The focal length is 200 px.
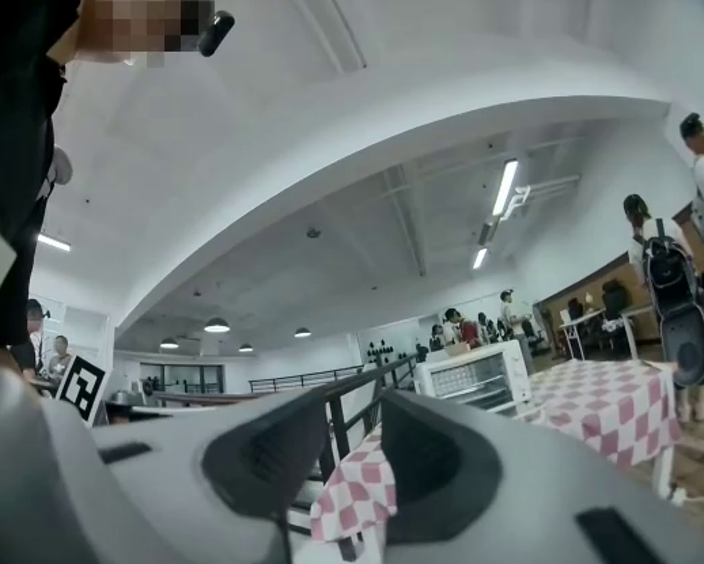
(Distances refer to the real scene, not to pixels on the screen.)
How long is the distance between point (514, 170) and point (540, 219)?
91.84 inches

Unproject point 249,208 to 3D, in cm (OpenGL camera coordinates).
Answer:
(-70.5, 51.0, -130.4)

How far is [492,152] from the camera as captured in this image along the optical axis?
7.859 feet

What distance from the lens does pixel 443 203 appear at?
11.362ft

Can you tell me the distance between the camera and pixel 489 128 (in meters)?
0.923

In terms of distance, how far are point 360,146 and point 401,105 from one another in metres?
0.408

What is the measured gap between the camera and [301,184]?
1.181 metres

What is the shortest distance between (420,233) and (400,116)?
129.57 inches

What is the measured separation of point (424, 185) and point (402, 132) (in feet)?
7.805

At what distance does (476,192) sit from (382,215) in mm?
1787

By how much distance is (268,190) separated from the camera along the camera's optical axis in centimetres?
127.1

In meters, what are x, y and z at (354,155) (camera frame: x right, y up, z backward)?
(0.008, 0.713, -1.063)

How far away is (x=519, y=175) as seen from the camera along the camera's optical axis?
8.657 feet

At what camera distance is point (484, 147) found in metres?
2.328

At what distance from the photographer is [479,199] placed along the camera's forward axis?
3.412m

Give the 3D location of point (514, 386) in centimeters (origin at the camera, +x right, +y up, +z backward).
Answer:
(63.6, -40.4, -61.7)

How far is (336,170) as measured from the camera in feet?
3.721

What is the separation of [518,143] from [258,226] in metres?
3.509
